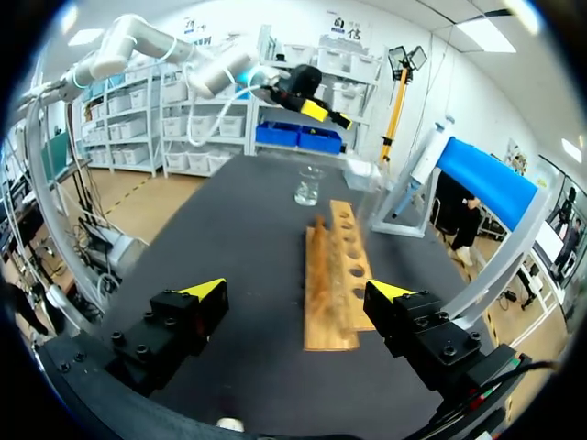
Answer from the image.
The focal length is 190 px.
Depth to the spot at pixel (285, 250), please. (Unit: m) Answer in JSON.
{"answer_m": 0.35}

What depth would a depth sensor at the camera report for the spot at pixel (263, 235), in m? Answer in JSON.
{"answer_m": 0.38}

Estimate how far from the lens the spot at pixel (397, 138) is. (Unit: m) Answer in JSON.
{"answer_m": 2.16}

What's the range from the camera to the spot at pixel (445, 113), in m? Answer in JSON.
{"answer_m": 1.88}

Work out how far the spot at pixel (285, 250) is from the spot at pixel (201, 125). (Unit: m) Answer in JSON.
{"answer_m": 2.00}

